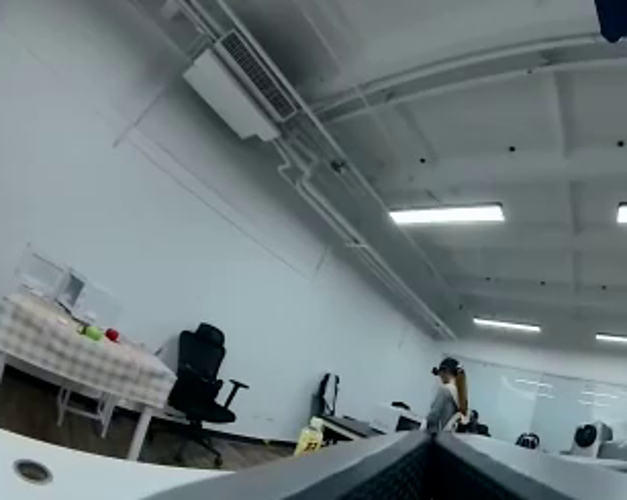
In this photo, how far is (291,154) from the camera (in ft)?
10.289

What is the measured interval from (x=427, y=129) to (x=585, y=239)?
8.028 feet

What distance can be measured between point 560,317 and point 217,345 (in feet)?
18.072

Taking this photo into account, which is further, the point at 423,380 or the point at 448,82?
the point at 423,380

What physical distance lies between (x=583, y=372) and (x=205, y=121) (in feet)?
21.057

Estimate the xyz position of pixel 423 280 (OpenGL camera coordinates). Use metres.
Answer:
(1.960, -0.541, -5.324)

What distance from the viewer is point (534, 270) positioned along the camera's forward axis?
3.958 meters

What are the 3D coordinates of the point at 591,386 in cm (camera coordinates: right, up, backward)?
(439.2, -225.6, -332.7)

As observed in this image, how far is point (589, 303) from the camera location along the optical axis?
11.849ft

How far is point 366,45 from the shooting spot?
2320mm

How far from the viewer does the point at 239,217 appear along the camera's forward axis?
135.57 inches

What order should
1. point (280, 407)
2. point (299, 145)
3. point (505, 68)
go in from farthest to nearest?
point (280, 407) → point (299, 145) → point (505, 68)

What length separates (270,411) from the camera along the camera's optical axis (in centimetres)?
356.3

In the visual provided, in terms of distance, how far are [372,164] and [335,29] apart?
1.787m

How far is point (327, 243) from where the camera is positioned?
4.243 meters

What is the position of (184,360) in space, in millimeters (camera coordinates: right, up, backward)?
(-1219, -963, -2833)

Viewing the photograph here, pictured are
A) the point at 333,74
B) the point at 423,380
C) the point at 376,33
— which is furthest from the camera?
the point at 423,380

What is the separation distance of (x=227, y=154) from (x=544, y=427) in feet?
19.576

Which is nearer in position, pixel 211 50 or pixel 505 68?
pixel 505 68

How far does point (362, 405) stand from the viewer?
4587 mm

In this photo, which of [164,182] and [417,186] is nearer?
[164,182]

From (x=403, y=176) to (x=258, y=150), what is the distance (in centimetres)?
173.1

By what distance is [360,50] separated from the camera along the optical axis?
7.816 ft
